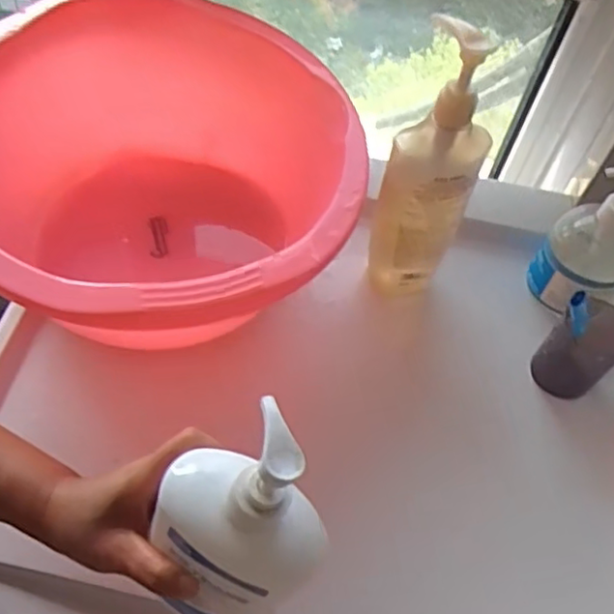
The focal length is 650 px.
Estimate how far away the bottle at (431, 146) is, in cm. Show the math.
Edges: (478, 28), (391, 293)
Actual span ≈ 24.7 cm
Span in pixels = √((478 - 391)² + (293 - 28)²) = 279 px
Depth = focal length · actual span / span in pixels = 650 · 24.7 / 279 = 57.5 cm
